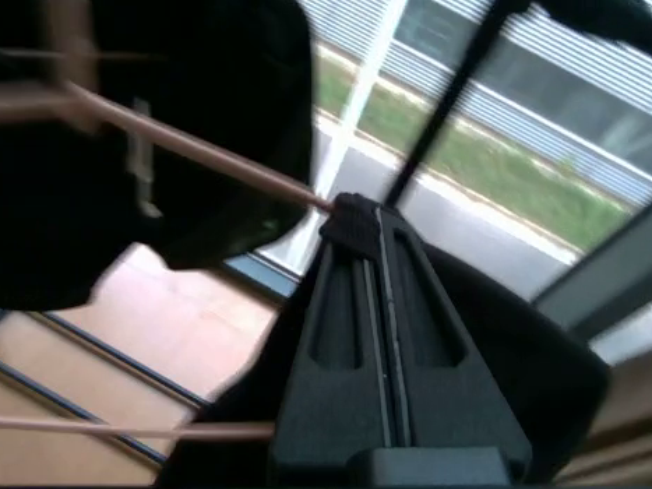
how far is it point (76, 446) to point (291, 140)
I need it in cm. 93.5 centimeters.
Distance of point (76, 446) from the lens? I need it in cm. 102.9 centimeters.
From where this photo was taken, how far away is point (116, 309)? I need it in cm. 123.9 centimeters.
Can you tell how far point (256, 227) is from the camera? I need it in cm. 63.9 centimeters.
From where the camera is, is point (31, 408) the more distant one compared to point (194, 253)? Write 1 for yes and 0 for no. 1
